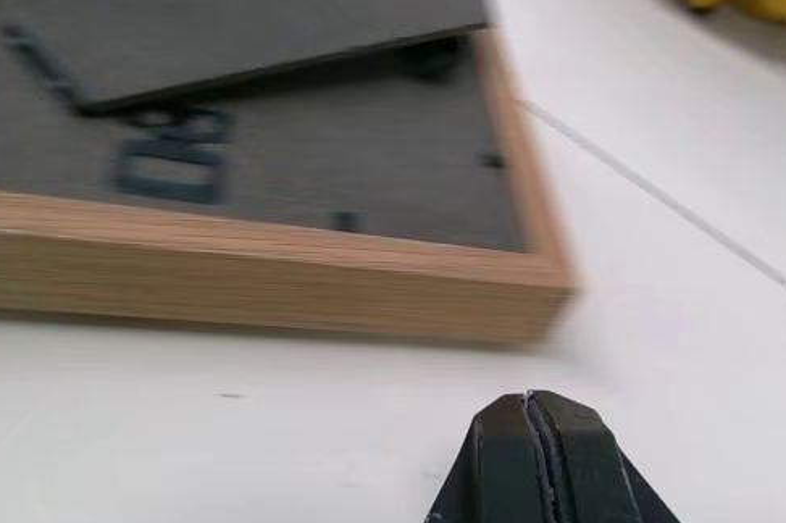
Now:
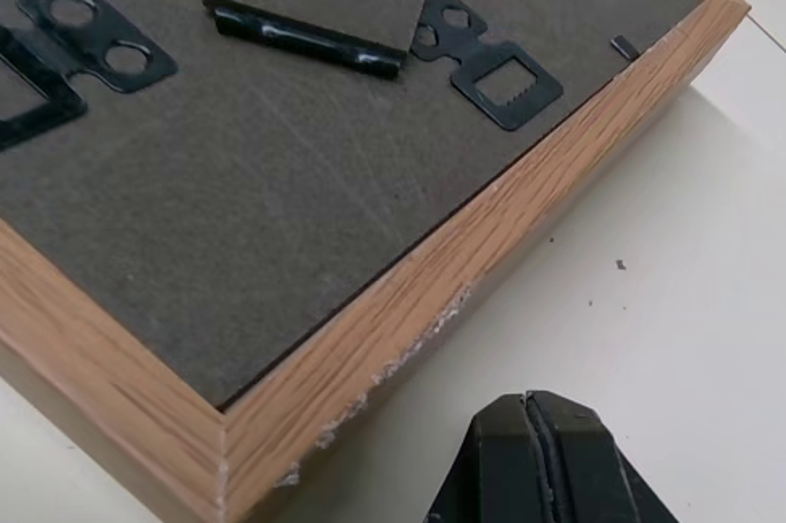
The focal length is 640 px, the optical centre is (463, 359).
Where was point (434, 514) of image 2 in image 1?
on the gripper
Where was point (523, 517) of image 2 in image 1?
on the gripper
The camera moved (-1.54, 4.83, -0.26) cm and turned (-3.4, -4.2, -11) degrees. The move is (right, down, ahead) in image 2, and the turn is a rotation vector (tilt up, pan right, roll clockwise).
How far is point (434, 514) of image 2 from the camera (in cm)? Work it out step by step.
Same point in image 1: it moves with the camera, so can't triangulate
Depth by eye ≈ 7.4 cm
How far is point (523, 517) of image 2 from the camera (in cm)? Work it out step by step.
Same point in image 1: it moves with the camera, so can't triangulate
Depth by eye ≈ 6.6 cm
